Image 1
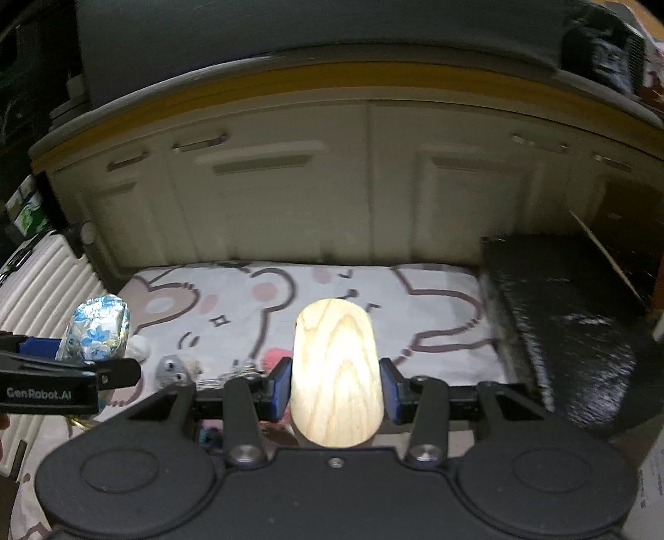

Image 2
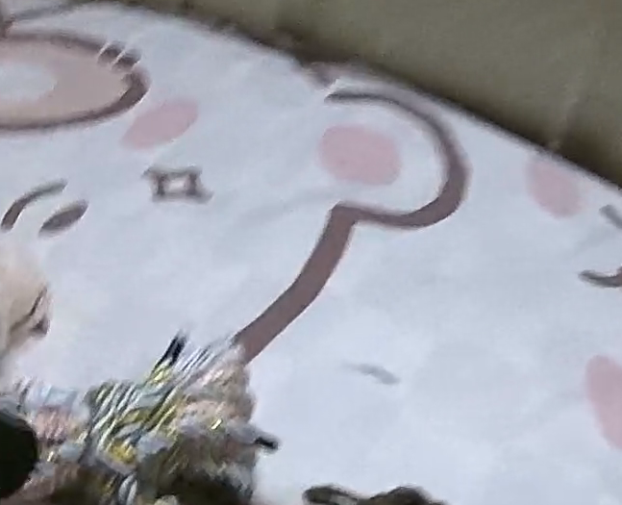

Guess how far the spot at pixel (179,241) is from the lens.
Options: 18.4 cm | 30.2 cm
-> 30.2 cm
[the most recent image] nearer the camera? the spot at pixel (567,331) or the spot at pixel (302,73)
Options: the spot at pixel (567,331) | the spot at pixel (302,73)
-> the spot at pixel (567,331)
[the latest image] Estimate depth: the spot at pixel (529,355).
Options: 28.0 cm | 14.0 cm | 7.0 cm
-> 28.0 cm
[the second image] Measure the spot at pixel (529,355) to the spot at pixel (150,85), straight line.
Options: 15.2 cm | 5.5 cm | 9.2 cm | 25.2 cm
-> 25.2 cm
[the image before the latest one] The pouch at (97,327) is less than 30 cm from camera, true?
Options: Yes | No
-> Yes
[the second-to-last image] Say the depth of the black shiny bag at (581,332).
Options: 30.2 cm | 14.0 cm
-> 30.2 cm
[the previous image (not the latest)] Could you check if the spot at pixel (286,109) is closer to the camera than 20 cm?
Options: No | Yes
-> No
